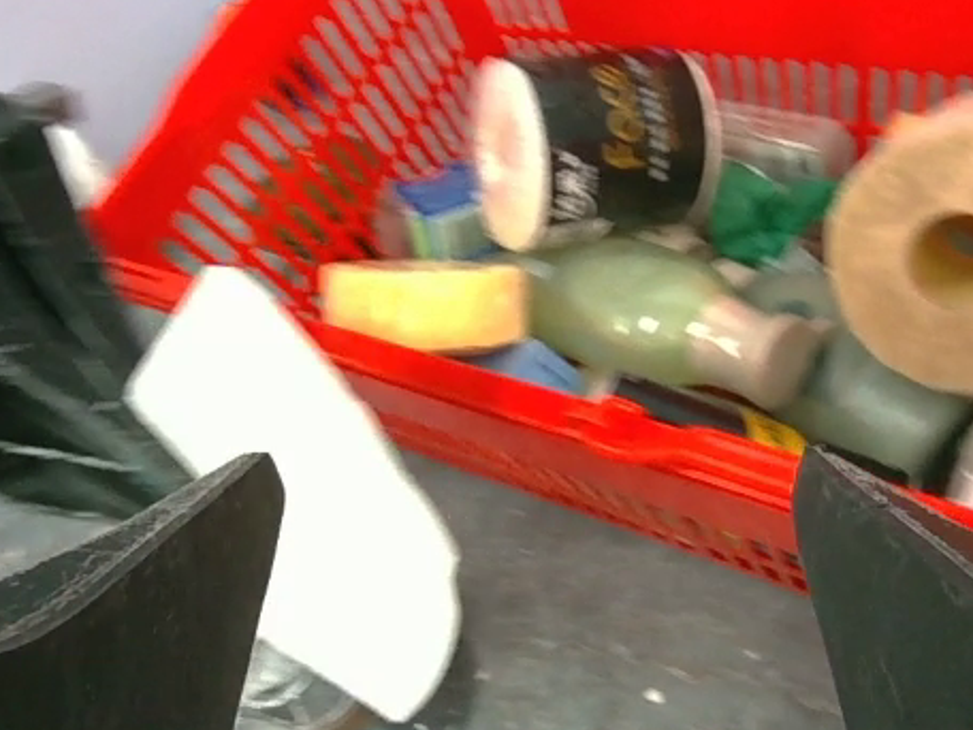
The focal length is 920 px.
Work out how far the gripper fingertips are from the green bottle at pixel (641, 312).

13.4 inches

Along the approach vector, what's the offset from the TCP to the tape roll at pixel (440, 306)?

8.9 inches

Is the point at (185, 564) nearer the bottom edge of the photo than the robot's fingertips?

Yes

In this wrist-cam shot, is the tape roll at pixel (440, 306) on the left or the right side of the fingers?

Left

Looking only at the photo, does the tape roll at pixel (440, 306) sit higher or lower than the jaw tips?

Higher

